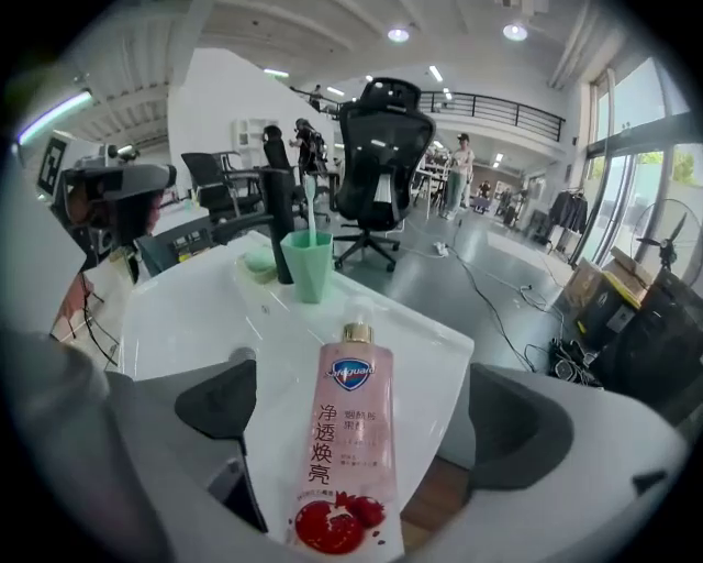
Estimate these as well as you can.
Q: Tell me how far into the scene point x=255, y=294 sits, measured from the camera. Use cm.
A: 28.1
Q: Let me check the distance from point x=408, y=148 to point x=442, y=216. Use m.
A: 2.838
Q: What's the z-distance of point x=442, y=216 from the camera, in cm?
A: 307.9
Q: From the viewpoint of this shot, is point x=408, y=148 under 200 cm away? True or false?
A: True.
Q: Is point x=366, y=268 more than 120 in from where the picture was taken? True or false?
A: False.
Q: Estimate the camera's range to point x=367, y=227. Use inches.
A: 41.2
